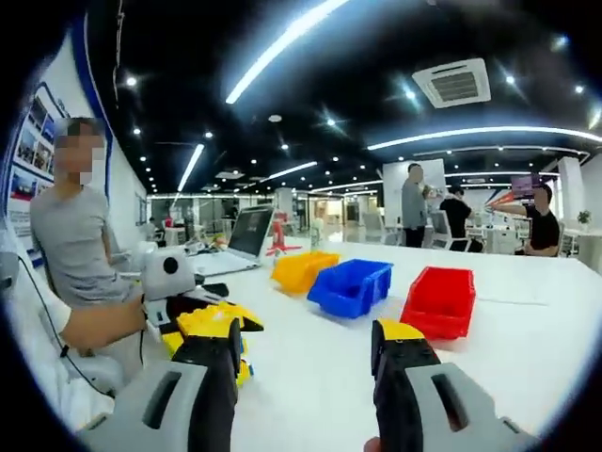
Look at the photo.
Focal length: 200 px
(1) From the camera's point of view, how much farther is point (348, 167) than point (331, 129) in m? Return JSON.
Solution: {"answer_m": 1.64}
(2) From the camera's point of view, how much farther is point (457, 111) than point (199, 250) in m? Return JSON.
Solution: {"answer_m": 1.05}
(3) From the camera's point of view, how much farther is point (240, 194) than point (433, 302) in m? Return JSON.
Solution: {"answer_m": 5.08}
(4) What is the direct line distance between point (240, 194) and point (387, 85) in m? Return JSON.
Solution: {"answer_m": 4.60}
(5) Could you check if point (387, 85) is closer to the camera than 4.8 m? Return JSON.
Solution: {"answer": true}
(6) Point (433, 302) is how far from point (199, 250) in m? Return JSON.
Solution: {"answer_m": 1.14}
